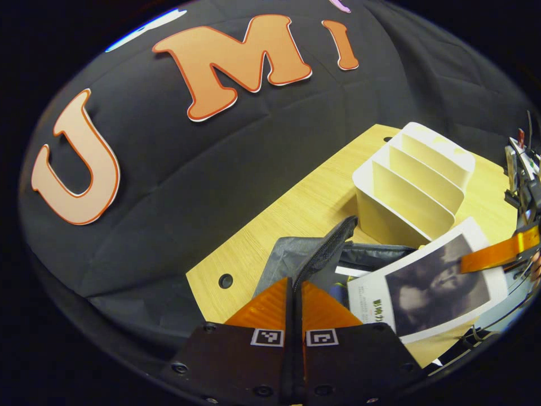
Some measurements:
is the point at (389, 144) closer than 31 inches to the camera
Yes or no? Yes
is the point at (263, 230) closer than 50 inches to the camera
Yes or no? Yes
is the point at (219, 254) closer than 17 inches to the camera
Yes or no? No
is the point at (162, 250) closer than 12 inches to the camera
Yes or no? No
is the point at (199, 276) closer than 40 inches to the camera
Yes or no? Yes
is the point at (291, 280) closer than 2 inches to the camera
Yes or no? No
